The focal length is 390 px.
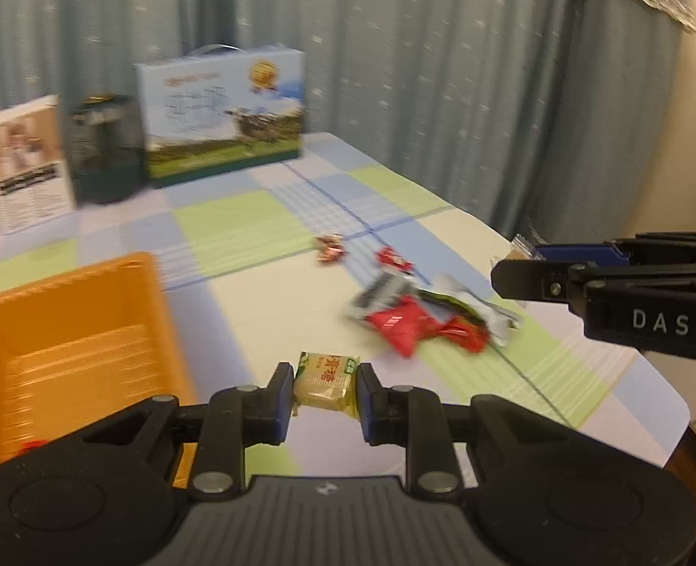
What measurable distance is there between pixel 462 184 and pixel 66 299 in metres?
1.229

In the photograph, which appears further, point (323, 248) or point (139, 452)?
point (323, 248)

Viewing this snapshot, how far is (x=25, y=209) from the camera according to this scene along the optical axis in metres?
0.437

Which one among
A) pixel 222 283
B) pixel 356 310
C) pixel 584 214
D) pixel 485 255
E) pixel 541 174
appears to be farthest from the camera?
pixel 541 174

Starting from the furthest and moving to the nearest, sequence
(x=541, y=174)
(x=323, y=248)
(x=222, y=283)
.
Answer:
(x=541, y=174) → (x=323, y=248) → (x=222, y=283)

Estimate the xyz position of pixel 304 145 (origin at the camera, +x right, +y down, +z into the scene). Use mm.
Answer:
(-86, -279, 746)

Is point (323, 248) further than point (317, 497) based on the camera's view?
Yes

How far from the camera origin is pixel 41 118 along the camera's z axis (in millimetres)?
387

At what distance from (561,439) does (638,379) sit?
15.11 inches

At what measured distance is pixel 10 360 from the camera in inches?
10.48

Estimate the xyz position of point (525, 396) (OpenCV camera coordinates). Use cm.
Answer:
(16.3, 10.3, 31.5)

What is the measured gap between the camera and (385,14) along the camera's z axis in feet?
2.527

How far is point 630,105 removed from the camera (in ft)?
2.938

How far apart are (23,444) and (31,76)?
678mm

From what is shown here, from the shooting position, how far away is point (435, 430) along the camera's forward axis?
0.082 m

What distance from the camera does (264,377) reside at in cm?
31.4

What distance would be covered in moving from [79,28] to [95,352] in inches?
27.05

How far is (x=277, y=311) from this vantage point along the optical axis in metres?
0.379

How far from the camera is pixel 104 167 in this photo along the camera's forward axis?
486 millimetres

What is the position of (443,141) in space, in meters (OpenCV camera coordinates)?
(0.320, -0.463, 1.187)

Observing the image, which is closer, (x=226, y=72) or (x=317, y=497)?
(x=317, y=497)

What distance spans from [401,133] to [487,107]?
0.313 m

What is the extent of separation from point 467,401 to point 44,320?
39.8cm
